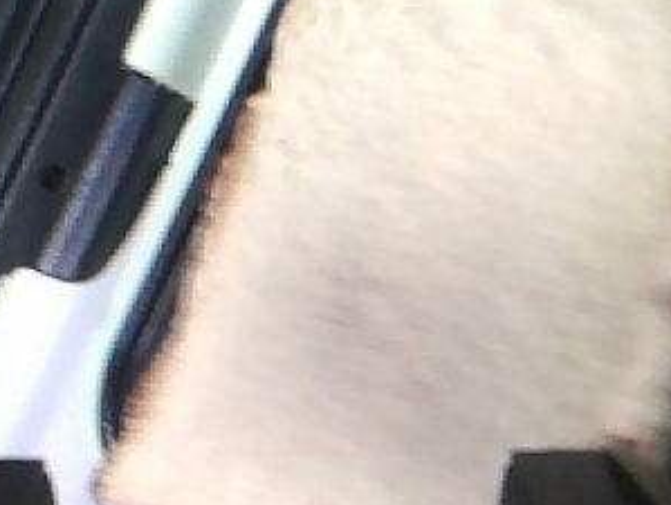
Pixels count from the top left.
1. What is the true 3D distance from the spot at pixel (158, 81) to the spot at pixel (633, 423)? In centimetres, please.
About 14.6 centimetres
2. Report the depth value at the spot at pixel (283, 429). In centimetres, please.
About 20.2 centimetres
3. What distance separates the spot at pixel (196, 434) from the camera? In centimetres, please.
About 21.5 centimetres
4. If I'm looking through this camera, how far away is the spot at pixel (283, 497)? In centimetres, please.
About 20.0 centimetres
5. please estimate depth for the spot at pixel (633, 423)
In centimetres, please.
About 16.8 centimetres
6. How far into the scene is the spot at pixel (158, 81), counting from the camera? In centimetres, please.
About 26.5 centimetres
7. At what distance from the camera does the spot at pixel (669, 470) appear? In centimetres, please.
About 18.3 centimetres
